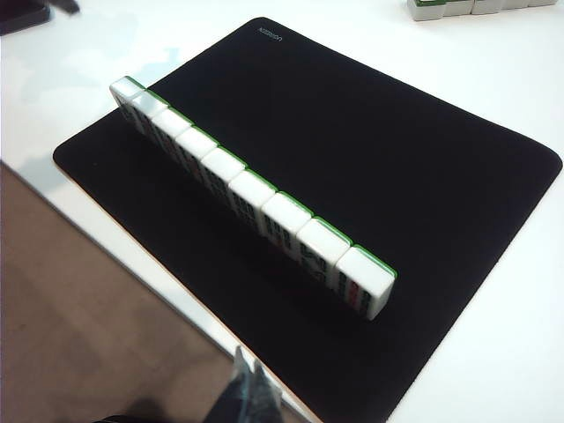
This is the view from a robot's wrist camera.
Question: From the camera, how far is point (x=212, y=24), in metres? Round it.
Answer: 0.49 metres

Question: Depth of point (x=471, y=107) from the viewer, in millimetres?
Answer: 379 millimetres

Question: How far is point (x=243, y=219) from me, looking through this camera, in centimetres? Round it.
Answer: 32 centimetres

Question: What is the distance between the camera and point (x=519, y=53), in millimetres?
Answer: 418 millimetres

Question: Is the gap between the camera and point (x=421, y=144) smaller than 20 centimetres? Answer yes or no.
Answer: no

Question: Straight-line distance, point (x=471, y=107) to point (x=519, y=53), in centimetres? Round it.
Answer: 10 centimetres

